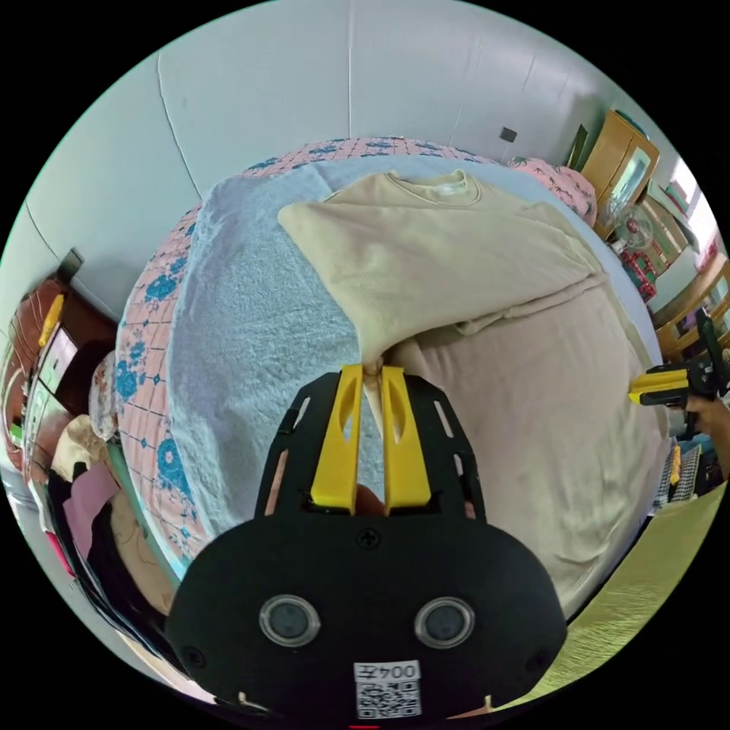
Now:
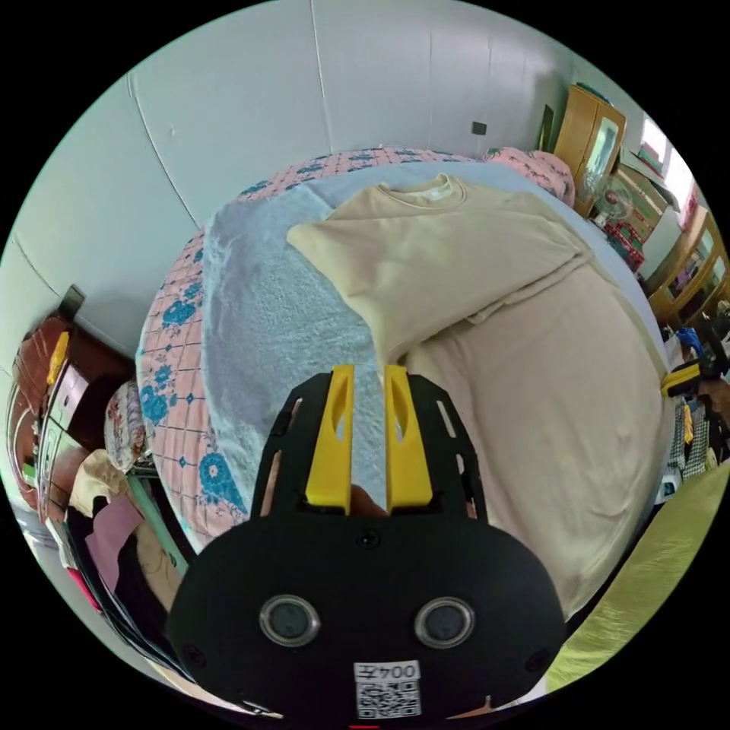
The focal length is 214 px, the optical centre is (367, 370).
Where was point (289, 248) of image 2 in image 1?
[278, 229]
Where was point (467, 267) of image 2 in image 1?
[467, 270]
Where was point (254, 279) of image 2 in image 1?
[236, 259]
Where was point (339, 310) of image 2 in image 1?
[314, 302]
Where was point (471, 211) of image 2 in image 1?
[483, 212]
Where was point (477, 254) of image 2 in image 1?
[481, 258]
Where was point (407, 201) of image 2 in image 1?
[416, 193]
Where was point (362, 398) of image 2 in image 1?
hidden
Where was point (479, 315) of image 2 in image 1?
[471, 325]
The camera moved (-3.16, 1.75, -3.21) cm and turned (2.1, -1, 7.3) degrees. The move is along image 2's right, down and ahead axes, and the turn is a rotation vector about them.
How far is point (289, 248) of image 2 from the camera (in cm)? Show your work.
Same point in image 1: (278, 229)
Lens distortion: too large to triangulate
Depth ~ 35.7 cm
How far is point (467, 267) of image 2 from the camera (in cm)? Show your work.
Same point in image 1: (467, 270)
Lens distortion: too large to triangulate
Depth ~ 29.1 cm
